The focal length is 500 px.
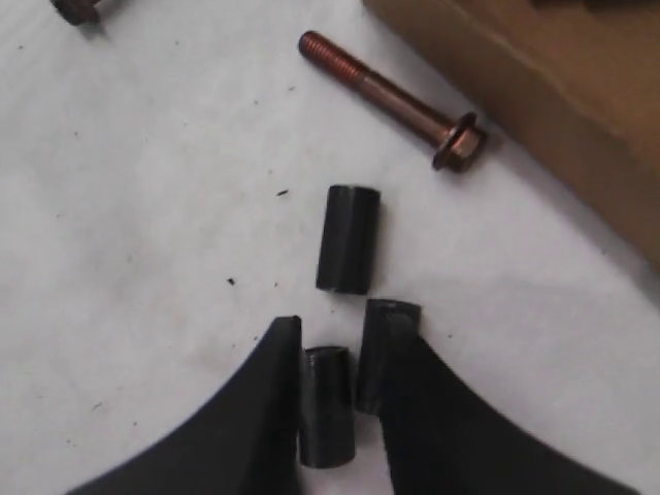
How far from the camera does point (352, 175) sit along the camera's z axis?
17.3cm

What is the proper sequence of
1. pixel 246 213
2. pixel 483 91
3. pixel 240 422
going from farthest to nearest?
pixel 246 213
pixel 483 91
pixel 240 422

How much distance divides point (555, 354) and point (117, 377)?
149 mm

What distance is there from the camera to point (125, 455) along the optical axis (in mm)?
178

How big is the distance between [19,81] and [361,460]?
193 mm

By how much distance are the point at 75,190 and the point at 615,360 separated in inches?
7.66

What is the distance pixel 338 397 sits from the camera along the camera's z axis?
0.505 ft

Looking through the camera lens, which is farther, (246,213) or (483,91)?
(246,213)

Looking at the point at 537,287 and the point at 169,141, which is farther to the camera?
the point at 169,141

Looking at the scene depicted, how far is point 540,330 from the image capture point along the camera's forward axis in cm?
15.7

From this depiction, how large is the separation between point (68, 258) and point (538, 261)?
16.7cm

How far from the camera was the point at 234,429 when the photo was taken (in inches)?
2.92

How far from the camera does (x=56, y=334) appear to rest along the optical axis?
0.616 ft

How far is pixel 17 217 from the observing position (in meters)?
0.196

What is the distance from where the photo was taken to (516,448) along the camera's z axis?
7.0 centimetres

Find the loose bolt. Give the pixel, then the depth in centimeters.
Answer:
(392, 98), 16.6 centimeters

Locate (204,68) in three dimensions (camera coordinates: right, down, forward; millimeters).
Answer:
(-48, -58, 187)

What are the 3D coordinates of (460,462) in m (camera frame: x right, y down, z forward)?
(0.016, 0.031, 0.066)

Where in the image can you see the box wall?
(578, 93)
